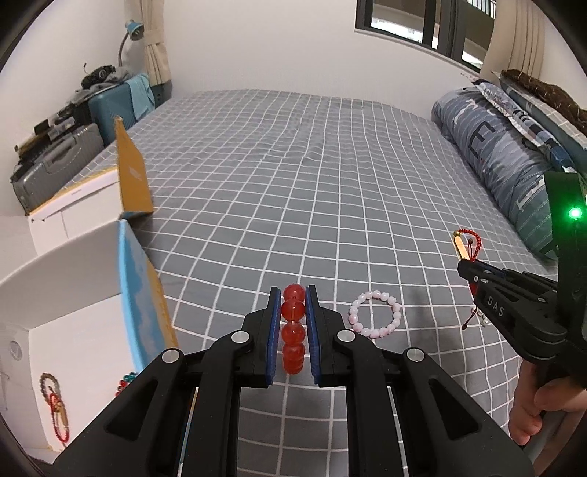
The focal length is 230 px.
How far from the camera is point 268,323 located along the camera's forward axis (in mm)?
84

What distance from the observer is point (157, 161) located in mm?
543

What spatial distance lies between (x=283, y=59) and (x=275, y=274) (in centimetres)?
103.0

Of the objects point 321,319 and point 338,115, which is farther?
point 338,115

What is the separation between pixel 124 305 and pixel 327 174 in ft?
1.596

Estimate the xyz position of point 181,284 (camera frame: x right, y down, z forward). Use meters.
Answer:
(-0.149, 0.060, 0.278)

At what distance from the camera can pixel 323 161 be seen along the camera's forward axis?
56.5 cm

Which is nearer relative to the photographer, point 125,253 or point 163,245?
point 125,253

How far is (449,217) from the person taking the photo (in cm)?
44.0

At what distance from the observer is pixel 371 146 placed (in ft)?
2.192

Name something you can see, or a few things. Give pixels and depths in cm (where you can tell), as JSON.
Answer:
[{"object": "plain white wall", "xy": [275, 44]}, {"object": "dark window", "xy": [421, 22]}, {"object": "wide bed", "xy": [293, 176], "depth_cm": 50.3}, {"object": "blue lamp", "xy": [134, 29]}]

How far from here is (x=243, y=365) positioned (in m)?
0.064

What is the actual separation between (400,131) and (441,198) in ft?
1.371

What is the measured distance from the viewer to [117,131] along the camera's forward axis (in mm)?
173

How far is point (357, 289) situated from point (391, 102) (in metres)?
1.034

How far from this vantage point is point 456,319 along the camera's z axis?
0.256 meters

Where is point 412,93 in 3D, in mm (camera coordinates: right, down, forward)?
(593, -726, 817)

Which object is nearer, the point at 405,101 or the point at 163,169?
the point at 163,169
